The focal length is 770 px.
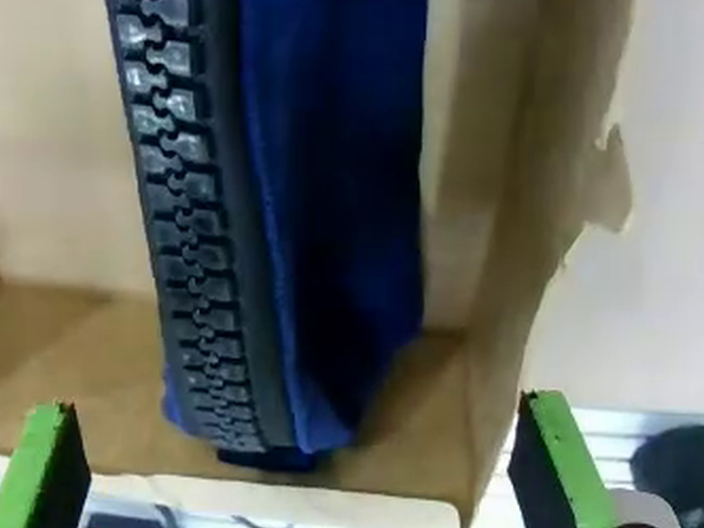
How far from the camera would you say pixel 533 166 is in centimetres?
20.0

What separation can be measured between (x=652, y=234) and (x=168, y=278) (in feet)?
0.560

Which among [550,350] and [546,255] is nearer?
[546,255]

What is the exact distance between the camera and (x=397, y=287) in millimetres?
225

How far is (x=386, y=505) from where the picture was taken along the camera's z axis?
0.222 m

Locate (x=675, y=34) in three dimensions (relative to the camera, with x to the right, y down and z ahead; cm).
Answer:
(9.4, -6.3, 20.2)

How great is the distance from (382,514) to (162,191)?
0.135 metres

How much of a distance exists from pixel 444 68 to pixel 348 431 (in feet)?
0.343

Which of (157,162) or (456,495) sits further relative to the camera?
(456,495)

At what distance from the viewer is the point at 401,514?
22.3 cm

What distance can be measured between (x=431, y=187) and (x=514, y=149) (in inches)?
1.16

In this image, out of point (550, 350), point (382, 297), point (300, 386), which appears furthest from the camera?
point (550, 350)

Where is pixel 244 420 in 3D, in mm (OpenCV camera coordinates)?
(-24, 36, 173)

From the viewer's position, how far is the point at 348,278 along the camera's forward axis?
195mm

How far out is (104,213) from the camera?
0.830 ft

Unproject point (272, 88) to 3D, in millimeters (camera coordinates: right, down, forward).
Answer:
(-12, -28, 120)

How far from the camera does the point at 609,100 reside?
5.11 inches

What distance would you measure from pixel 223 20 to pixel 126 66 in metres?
0.018

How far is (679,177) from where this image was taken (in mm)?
232

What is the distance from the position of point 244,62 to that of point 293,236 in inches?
1.59

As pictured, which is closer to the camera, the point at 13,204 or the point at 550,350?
the point at 13,204

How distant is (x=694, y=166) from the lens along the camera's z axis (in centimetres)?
22.9

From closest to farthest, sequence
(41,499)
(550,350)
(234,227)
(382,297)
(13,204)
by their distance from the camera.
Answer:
(41,499)
(234,227)
(382,297)
(13,204)
(550,350)
